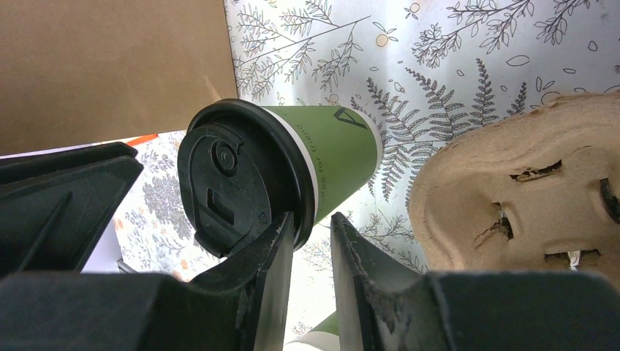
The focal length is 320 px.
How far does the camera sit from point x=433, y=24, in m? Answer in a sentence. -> The range from the camera to point x=433, y=24 is 0.191 meters.
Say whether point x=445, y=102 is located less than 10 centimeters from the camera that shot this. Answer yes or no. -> no
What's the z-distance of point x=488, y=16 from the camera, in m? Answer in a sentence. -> From the viewpoint of this photo, point x=488, y=16 is 0.173 meters away.
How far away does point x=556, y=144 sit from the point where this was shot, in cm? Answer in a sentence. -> The z-distance from the camera to point x=556, y=144 is 11.9 centimeters.
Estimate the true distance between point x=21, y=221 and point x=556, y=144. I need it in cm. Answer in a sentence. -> As the crow flies, point x=21, y=221 to point x=556, y=144 is 24.0 centimeters.
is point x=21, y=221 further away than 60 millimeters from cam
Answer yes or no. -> yes
